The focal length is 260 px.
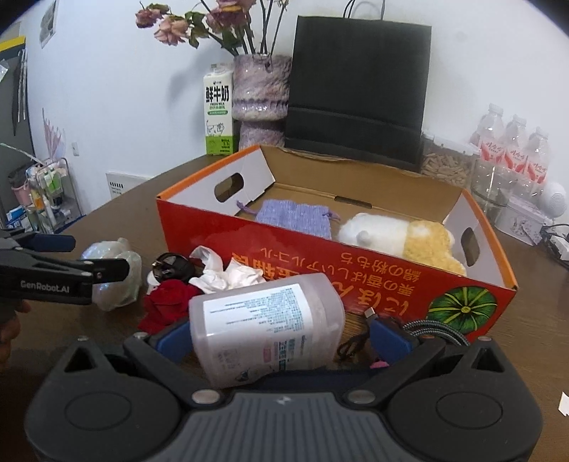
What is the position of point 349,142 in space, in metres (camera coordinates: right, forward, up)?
(0.119, 0.452, 0.213)

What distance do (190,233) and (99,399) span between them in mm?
205

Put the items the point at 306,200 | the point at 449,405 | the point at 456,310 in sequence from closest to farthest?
1. the point at 449,405
2. the point at 456,310
3. the point at 306,200

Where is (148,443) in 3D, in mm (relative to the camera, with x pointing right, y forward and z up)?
(-26, 36, -36)

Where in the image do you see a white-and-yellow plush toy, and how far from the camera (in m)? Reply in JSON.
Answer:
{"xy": [402, 235], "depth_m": 0.238}

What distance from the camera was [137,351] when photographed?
7.2cm

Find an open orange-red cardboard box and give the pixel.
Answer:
(321, 267)

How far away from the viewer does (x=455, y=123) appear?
42.1 centimetres

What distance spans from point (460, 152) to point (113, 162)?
1.28 m

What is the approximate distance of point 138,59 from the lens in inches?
24.88

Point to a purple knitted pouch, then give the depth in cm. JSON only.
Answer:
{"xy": [295, 217], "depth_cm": 33.5}

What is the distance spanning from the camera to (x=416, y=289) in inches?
7.02

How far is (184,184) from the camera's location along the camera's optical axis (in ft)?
0.86

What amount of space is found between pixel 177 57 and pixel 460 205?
83.9cm

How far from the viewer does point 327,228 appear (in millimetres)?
320

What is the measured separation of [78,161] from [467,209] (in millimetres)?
1753

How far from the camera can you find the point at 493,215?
1.206ft

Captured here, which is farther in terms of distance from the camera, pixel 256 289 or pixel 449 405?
pixel 256 289

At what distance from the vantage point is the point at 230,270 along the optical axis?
0.714ft

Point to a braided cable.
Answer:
[436,326]

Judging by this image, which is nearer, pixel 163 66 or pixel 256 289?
pixel 256 289

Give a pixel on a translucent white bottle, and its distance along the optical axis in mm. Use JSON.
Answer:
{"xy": [267, 327], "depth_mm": 133}
